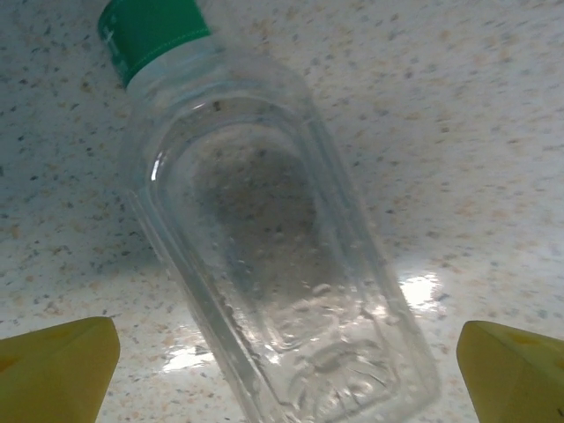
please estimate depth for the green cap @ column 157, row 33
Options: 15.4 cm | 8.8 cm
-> 8.8 cm
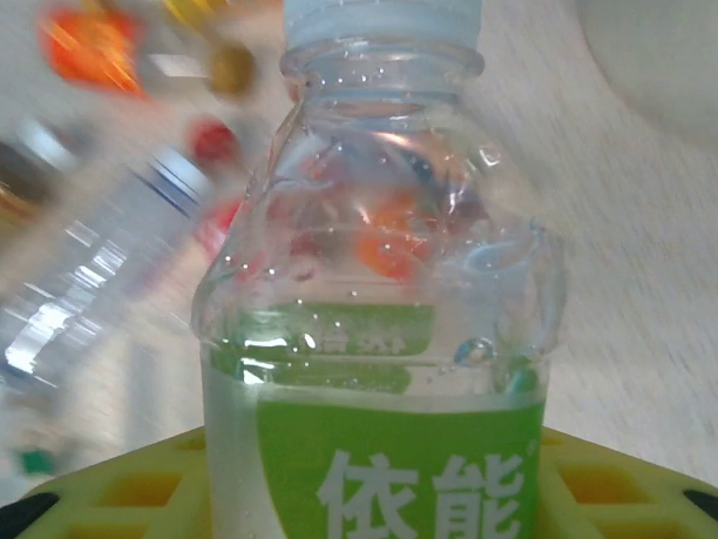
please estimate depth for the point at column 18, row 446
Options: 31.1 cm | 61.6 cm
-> 31.1 cm
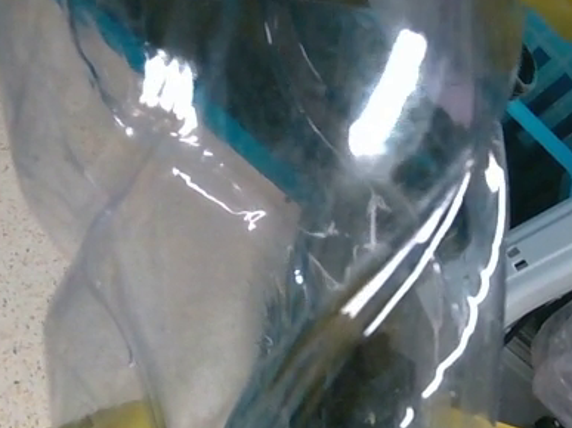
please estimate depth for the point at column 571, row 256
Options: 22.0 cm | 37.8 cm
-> 37.8 cm
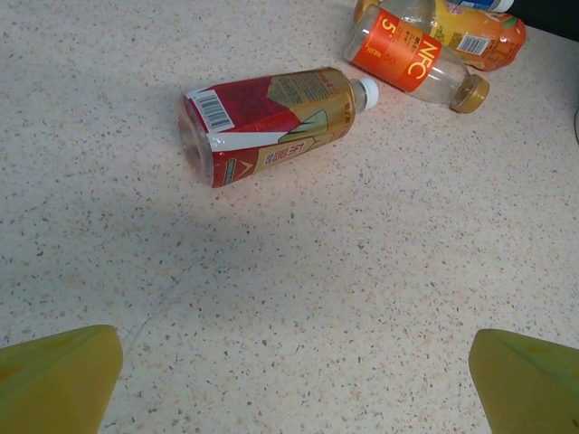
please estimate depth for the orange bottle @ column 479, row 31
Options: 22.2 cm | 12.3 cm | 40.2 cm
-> 40.2 cm
